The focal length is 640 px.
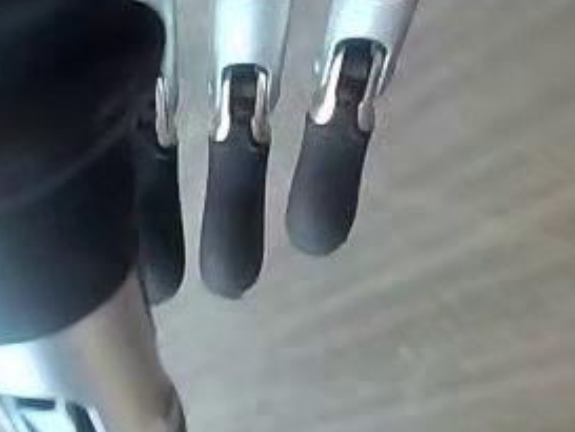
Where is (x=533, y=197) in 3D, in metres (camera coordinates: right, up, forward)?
(0.228, 0.015, 0.659)

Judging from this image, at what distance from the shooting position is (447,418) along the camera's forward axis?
71.9cm

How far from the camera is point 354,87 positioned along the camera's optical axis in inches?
5.49

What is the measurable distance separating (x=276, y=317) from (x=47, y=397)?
0.780 m

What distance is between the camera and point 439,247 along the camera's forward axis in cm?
71.6

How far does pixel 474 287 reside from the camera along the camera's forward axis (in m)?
0.693

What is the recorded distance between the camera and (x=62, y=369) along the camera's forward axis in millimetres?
78

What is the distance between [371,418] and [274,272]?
0.218 metres

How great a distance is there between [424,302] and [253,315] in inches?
9.80

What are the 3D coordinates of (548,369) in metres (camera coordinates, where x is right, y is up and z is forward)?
(0.246, -0.150, 0.655)

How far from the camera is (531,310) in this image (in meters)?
0.662

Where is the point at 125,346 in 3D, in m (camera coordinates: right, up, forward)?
(-0.022, -0.018, 0.083)

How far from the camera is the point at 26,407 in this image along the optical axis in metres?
0.081

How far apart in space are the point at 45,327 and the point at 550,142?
641 mm

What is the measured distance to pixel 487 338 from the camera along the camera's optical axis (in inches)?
27.06

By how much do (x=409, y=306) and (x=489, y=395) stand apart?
0.394 feet

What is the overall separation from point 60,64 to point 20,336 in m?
0.034

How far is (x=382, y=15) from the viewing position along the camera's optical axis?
139 mm
